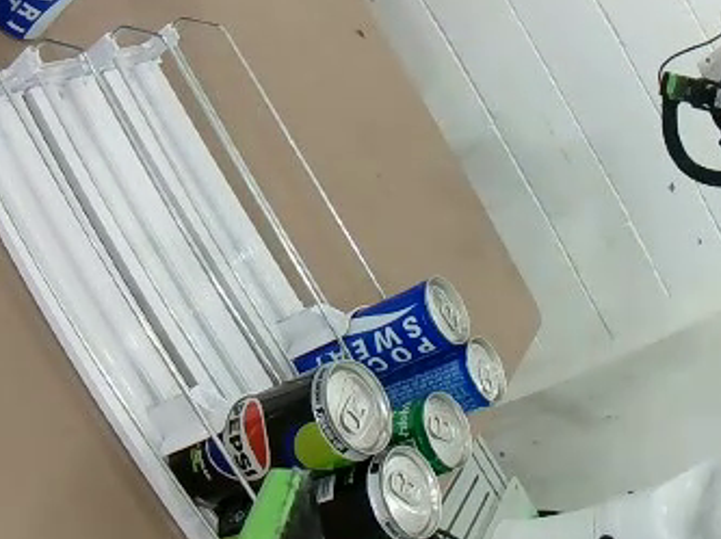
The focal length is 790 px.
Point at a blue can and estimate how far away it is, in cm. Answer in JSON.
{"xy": [408, 327], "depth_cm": 53.5}
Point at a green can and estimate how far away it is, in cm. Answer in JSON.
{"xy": [434, 425], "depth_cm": 47.2}
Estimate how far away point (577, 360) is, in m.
1.996
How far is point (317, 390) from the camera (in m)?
0.397
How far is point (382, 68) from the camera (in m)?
0.968
